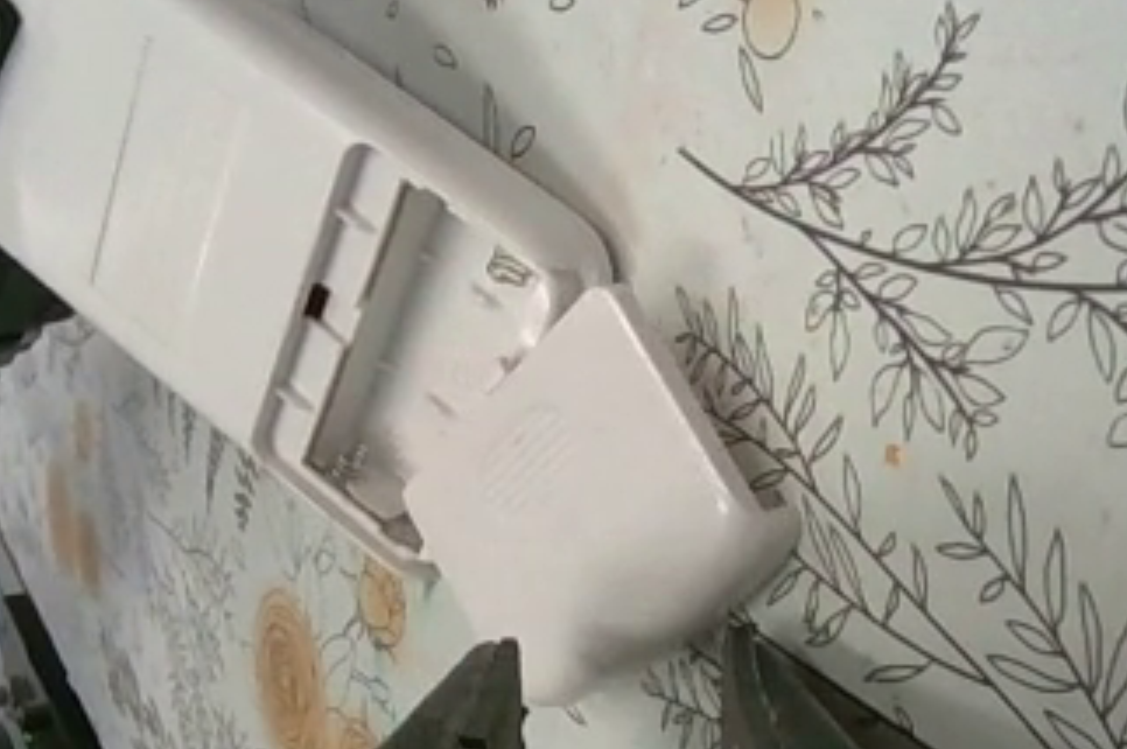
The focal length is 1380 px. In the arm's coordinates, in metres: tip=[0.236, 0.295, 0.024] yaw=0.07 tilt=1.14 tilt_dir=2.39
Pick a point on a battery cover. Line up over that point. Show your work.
Battery cover: pixel (582, 502)
Going straight down, the gripper lands at: (665, 667)
Error right in the image ≈ -0.010 m
Error up in the image ≈ 0.018 m
Image right, in the arm's axes = (cos(yaw), sin(yaw)) = (cos(0.07), sin(0.07)) = (0.998, 0.070)
Image up, in the arm's axes = (-sin(yaw), cos(yaw)) = (-0.070, 0.998)
Move = error right * image right + error up * image up = -0.010 * (0.998, 0.070) + 0.018 * (-0.070, 0.998) = (-0.011, 0.017) m
New position = tip + move = (0.236, 0.295) + (-0.011, 0.017) = (0.225, 0.312) m
Length of the move = sqrt((-0.011)^2 + 0.017^2) = 0.02025 m
Lined up before the move (within 0.02 m)? 0.02025 >= 0.02, so no
